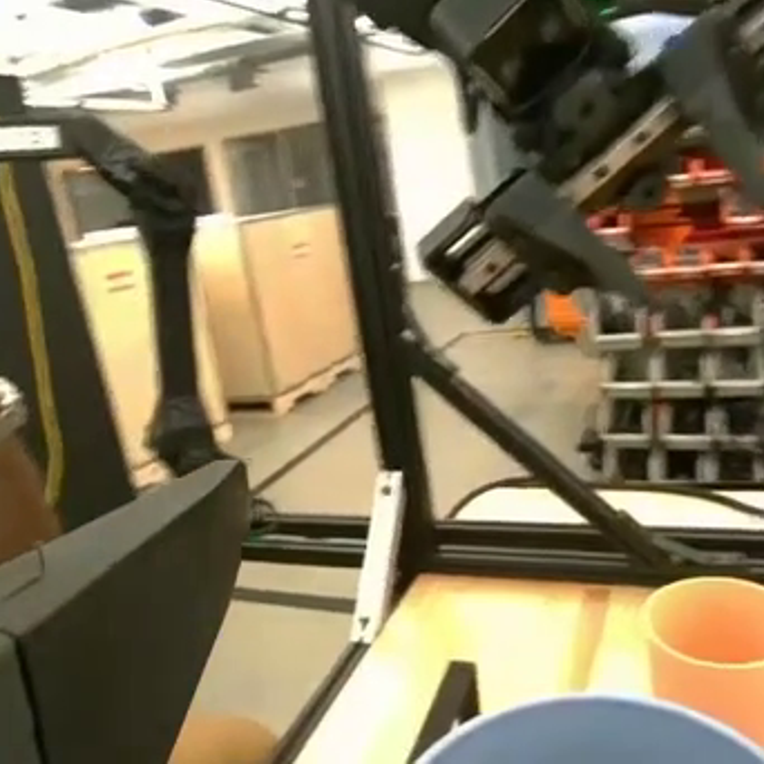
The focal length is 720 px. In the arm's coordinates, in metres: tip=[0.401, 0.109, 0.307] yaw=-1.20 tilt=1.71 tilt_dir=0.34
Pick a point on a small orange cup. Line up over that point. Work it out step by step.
Small orange cup: at (722, 628)
Spot straight below the gripper: below the image
Offset right in the image ≈ 0.116 m
Offset up in the image ≈ 0.248 m
Image right, in the arm's axes = (cos(yaw), sin(yaw)) = (cos(-1.20), sin(-1.20)) = (0.362, -0.932)
Image up, in the arm's axes = (-sin(yaw), cos(yaw)) = (0.932, 0.362)
Move = offset right * image right + offset up * image up = 0.116 * (0.362, -0.932) + 0.248 * (0.932, 0.362) = (0.273, -0.018) m
New position = tip + move = (0.401, 0.109) + (0.273, -0.018) = (0.674, 0.091) m
Distance to move = sqrt(0.273^2 + (-0.018)^2) = 0.274 m
Lined up to begin with (within 0.02 m)? 0.274 >= 0.02, so no
